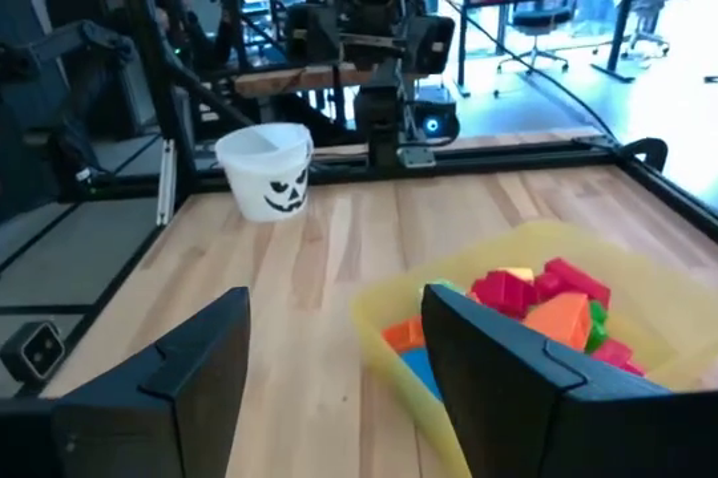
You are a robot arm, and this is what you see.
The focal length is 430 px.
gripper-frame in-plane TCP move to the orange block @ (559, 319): right 7.6 inches and down 5.0 inches
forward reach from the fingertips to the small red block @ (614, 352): 7.6 inches
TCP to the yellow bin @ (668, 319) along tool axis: 9.3 inches
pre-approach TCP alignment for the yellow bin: right 12.4 inches and down 5.8 inches
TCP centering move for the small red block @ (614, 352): right 9.3 inches and down 5.9 inches
